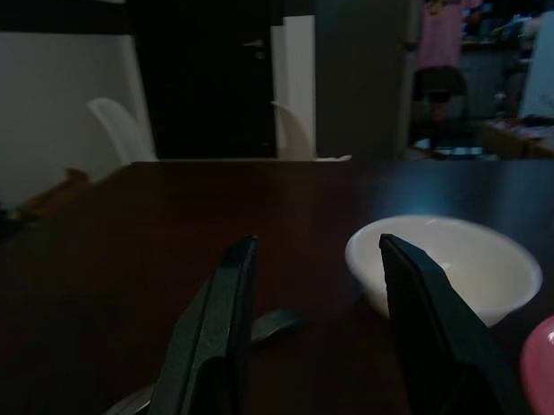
How far from the camera would you say the plate seen at column 547, row 362 is?
[a] 5.8 in
[b] 9.5 in
[c] 25.1 in
[d] 15.4 in
-> [b]
Next: the surface at column 542, row 340 or the surface at column 449, row 307, which is closer to the camera?
[a] the surface at column 449, row 307
[b] the surface at column 542, row 340
-> [a]
Depth of the surface at column 121, row 129 minus depth of the surface at column 274, row 346?
[a] 4.9 in
[b] 9.6 in
[c] 36.2 in
[d] 18.6 in
-> [c]
Please report the distance between the lens and the surface at column 542, row 364.
[a] 4.8 in
[b] 9.5 in
-> [b]
If you measured straight from the plate seen at column 547, row 362 to the surface at column 274, row 346 with a ruler, what would you get?
[a] 2.4 in
[b] 7.1 in
[c] 4.1 in
[d] 12.4 in
-> [b]
does the camera sit more than 5 in from the surface at column 131, row 405
[a] No
[b] Yes
-> [b]
Checking: how far is the surface at column 445, row 343 from my camera right now?
[a] 2.7 in
[b] 5.2 in
-> [a]
